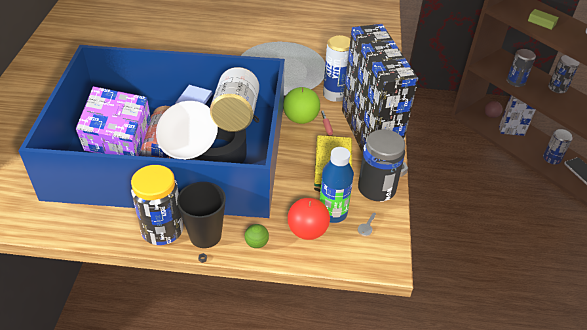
**Camera-to-spot at (209, 240) range, in mm? Roughly is fine. Just the number.**
946

**Find the distance between the bottle at (337, 184) and the camera. [mm] Roughly is fine. Just the number.**
942

**If I drew a straight line from the bottle at (337, 184) to the cup at (202, 205), how long would it be, in mm? Roughly is fine. Just the number.**
223

